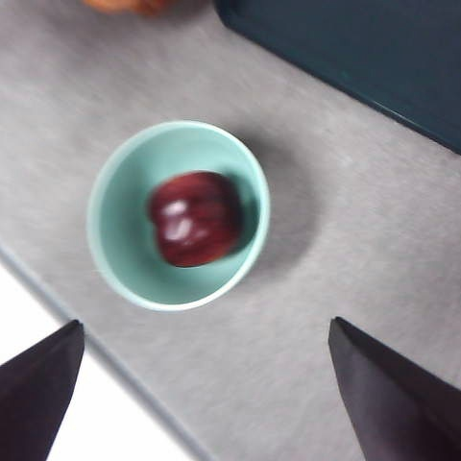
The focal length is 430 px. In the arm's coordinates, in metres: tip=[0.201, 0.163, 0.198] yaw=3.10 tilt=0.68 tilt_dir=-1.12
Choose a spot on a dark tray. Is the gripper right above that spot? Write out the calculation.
Dark tray: pixel (424, 61)
Going straight down, the gripper lands at: (302, 329)
Gap right in the image ≈ 0.087 m
Gap up in the image ≈ 0.174 m
Image right, in the arm's axes = (cos(yaw), sin(yaw)) = (cos(3.10), sin(3.10)) = (-0.999, 0.042)
Image up, in the arm's axes = (-sin(yaw), cos(yaw)) = (-0.042, -0.999)
Move = gap right · image right + gap up · image up = 0.087 · (-0.999, 0.042) + 0.174 · (-0.042, -0.999) = (-0.094, -0.170) m
Goal = tip + move = (0.201, 0.163) + (-0.094, -0.170) = (0.107, -0.007) m
Length of the move = √((-0.094)² + (-0.170)²) = 0.194 m
Lined up (within 0.02 m)? 0.194 ≥ 0.02, so no
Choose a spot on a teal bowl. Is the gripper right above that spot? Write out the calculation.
Teal bowl: pixel (167, 149)
Going straight down, the gripper lands at: (302, 329)
Gap right in the image ≈ -0.079 m
Gap up in the image ≈ 0.120 m
Image right, in the arm's axes = (cos(yaw), sin(yaw)) = (cos(3.10), sin(3.10)) = (-0.999, 0.042)
Image up, in the arm's axes = (-sin(yaw), cos(yaw)) = (-0.042, -0.999)
Move = gap right · image right + gap up · image up = -0.079 · (-0.999, 0.042) + 0.120 · (-0.042, -0.999) = (0.074, -0.123) m
Goal = tip + move = (0.201, 0.163) + (0.074, -0.123) = (0.275, 0.040) m
Length of the move = √(0.074² + (-0.123)²) = 0.144 m
Lined up (within 0.02 m)? 0.144 ≥ 0.02, so no
